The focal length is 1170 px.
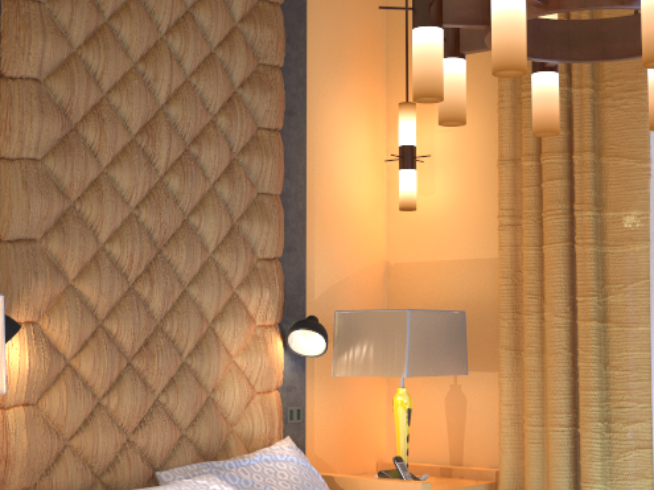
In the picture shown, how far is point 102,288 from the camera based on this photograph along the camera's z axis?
445 cm

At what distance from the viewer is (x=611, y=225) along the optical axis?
5.09m

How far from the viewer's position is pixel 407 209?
569cm

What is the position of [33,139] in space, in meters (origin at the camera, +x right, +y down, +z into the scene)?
(-1.05, -0.38, 4.24)

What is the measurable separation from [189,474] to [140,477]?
0.69 feet

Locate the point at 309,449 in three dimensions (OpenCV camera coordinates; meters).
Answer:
(-0.08, 0.96, 5.49)

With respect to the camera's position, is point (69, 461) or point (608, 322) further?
point (608, 322)

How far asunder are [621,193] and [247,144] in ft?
5.41

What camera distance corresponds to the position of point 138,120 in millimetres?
4645

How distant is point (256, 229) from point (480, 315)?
4.07ft

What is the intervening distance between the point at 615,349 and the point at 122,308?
2.11 m

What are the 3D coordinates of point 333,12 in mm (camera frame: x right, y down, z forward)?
(33, -1155, 5808)

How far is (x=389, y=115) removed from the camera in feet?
20.0

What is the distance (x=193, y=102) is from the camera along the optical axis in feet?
16.0

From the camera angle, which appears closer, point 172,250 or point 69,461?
point 69,461

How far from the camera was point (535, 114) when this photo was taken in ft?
12.2

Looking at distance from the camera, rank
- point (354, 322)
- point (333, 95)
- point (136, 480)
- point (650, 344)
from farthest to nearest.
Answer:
point (333, 95), point (354, 322), point (650, 344), point (136, 480)

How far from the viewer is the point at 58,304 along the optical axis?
4.31m

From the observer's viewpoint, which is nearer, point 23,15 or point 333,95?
point 23,15

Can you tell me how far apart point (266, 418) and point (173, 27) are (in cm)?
171

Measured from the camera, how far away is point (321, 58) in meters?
5.71

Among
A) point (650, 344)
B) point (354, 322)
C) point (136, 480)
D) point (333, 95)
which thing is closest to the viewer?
point (136, 480)

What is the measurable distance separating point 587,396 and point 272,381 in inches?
54.0
